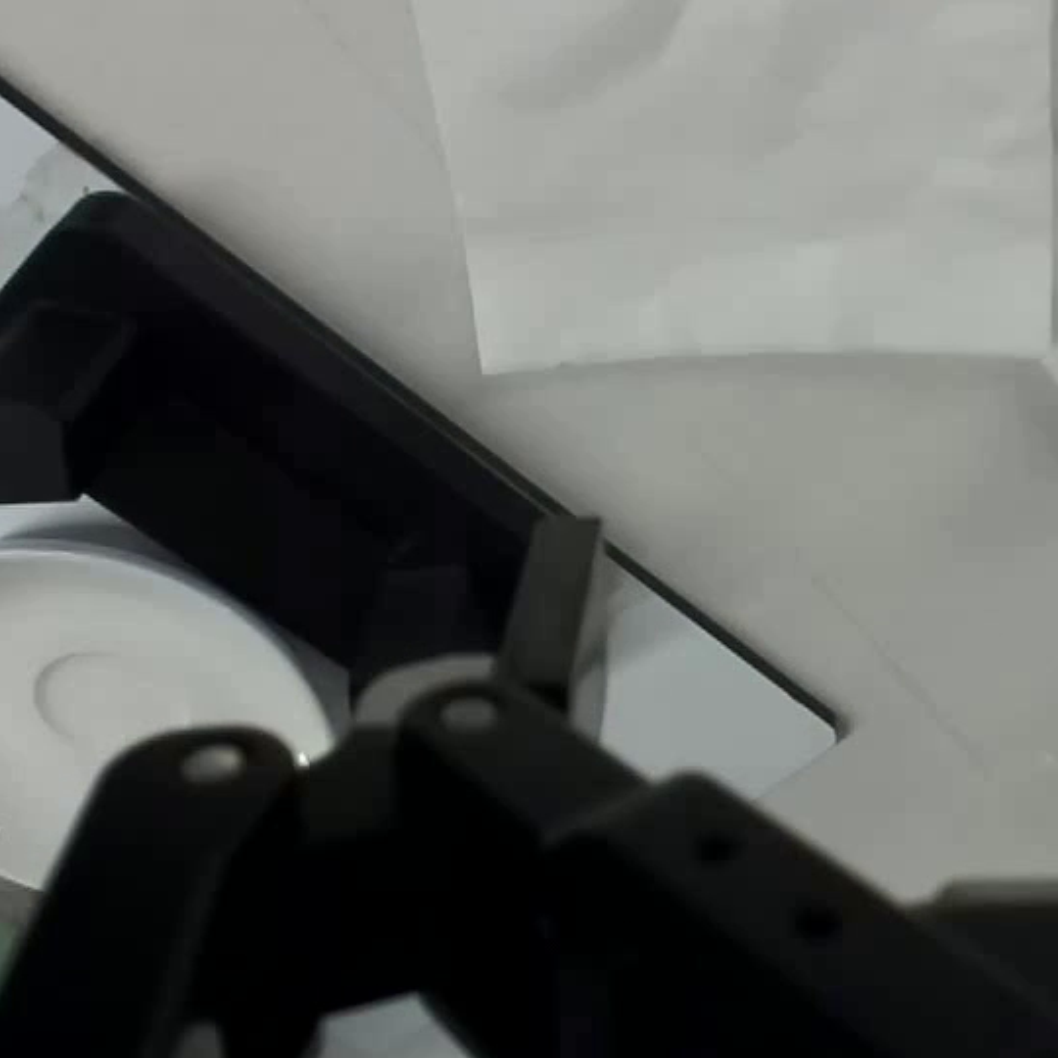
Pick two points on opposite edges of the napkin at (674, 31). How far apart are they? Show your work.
Physical size ≈ 12.1 cm
Opposite edges: (423, 40), (1051, 20)
Apparent size = √((1051 - 423)² + (40 - 20)²) = 628 px
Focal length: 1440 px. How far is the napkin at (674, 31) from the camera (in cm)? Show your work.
Depth = focal length · physical size / apparent size = 1440 · 12.1 / 628 = 27.7 cm
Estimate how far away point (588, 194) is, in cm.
29.8
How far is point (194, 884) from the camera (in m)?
0.095
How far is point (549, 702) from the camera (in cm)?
12.4
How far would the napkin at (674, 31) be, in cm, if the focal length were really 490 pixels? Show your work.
Depth = focal length · physical size / apparent size = 490 · 12.1 / 628 = 9.4 cm
